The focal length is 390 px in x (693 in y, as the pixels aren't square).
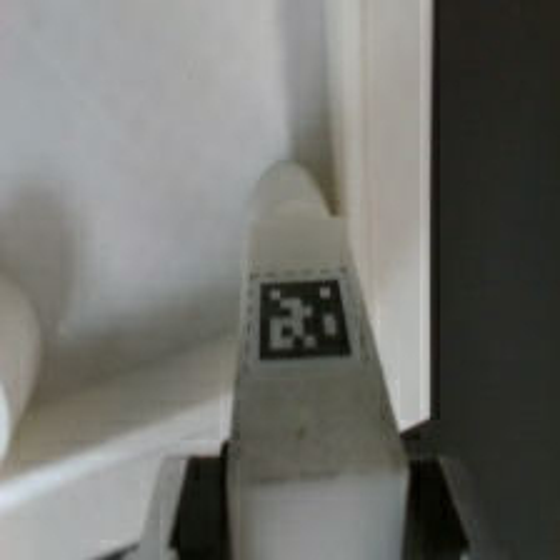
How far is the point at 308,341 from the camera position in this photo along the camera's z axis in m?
0.081

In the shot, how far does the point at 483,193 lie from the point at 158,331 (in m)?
0.137

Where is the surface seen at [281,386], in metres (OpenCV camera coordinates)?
(-0.001, 0.012, 0.074)

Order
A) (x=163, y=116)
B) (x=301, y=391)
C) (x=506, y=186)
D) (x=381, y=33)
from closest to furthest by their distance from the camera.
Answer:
(x=301, y=391)
(x=381, y=33)
(x=163, y=116)
(x=506, y=186)

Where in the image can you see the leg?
[306,376]

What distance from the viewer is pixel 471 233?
0.550 feet

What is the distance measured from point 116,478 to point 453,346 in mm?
145

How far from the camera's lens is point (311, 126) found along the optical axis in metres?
0.148

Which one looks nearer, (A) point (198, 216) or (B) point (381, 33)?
(B) point (381, 33)

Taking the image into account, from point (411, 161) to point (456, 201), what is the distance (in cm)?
4.6

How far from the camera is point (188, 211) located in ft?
0.494

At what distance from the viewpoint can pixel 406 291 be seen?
0.458ft

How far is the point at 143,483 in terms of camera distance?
0.147 metres

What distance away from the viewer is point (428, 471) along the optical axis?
8.1cm

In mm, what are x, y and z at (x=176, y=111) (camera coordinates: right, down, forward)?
(-39, -33, 142)

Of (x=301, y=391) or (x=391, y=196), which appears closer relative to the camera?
(x=301, y=391)

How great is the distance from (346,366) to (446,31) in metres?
0.104

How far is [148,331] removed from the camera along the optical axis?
0.526 ft
